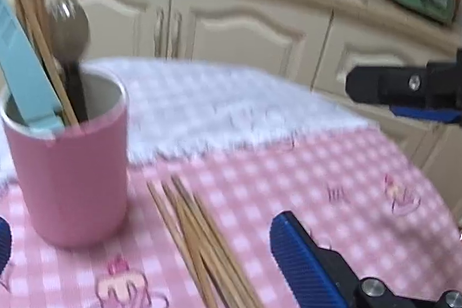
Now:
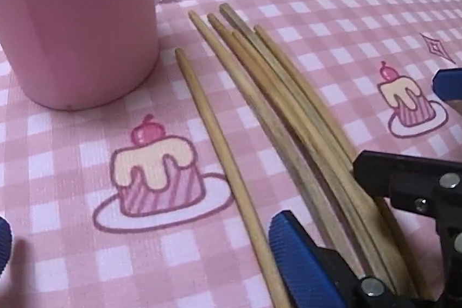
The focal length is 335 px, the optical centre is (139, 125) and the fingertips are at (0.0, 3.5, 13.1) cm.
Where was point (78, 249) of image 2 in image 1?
out of view
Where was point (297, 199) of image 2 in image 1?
out of view
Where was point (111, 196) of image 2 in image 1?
[96, 305]
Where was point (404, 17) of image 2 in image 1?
[315, 171]
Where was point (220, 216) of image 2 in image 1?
out of view
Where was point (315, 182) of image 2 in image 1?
[218, 300]
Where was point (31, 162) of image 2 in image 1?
[45, 280]
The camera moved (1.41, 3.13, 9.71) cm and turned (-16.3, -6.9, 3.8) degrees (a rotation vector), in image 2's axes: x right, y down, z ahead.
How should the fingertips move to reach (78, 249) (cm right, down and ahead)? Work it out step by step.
Same point in image 1: out of view, so can't triangulate
Depth ≈ 11.7 cm
Right of the camera ≈ -2.3 cm
Down from the camera ≈ 4.6 cm
Offset = (right, down, depth) − fingertips = (-2.3, 4.6, 11.7) − (0.0, 3.5, 13.1) = (-2.3, 1.1, -1.4) cm
Between the fingers? maybe
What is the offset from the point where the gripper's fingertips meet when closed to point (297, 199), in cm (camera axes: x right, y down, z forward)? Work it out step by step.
Same point in image 1: out of view, so can't triangulate
Depth ≈ 11.9 cm
Right of the camera ≈ 6.2 cm
Down from the camera ≈ 2.9 cm
Offset = (right, down, depth) − fingertips = (6.2, 2.9, 11.9) − (0.0, 3.5, 13.1) = (6.2, -0.6, -1.2) cm
Between the fingers? no
